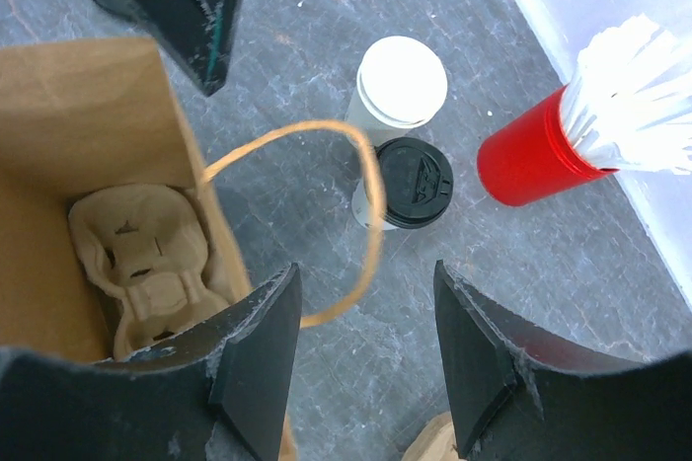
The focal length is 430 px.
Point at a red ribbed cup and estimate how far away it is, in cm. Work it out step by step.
Location: (529, 164)
Endpoints: (514, 120), (558, 192)
Apparent size = √((558 − 514)² + (192 − 120)²) = 84 px
Real size ≈ 9.9 cm
Distance from the camera = focal length × real size ÷ apparent size = 430 × 9.9 ÷ 84 = 50.7 cm
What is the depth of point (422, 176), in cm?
41.1
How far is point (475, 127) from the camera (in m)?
0.583
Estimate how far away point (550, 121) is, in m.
0.441
